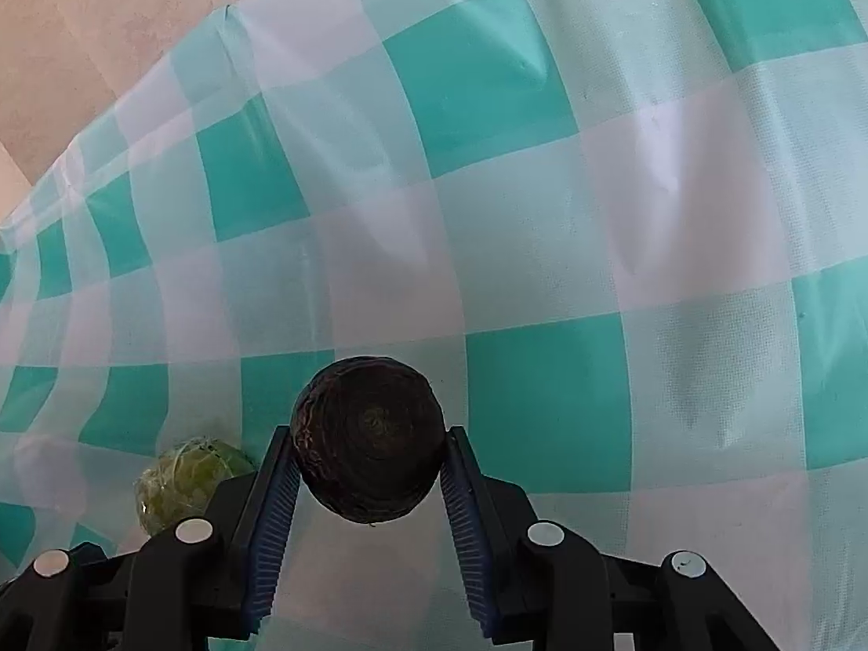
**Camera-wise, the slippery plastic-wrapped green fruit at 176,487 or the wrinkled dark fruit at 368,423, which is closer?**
the wrinkled dark fruit

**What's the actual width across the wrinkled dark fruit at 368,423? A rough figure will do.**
4 cm

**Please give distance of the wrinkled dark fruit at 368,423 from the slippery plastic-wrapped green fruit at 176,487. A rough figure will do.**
11 cm

